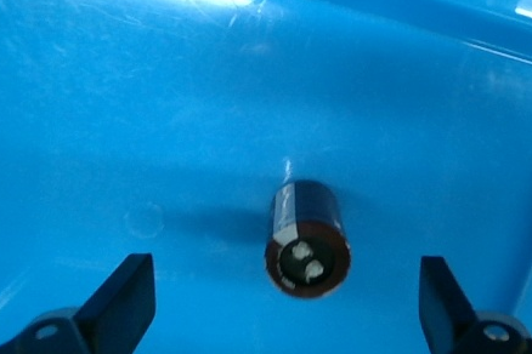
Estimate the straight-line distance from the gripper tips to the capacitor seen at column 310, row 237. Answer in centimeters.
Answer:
~2.0 cm
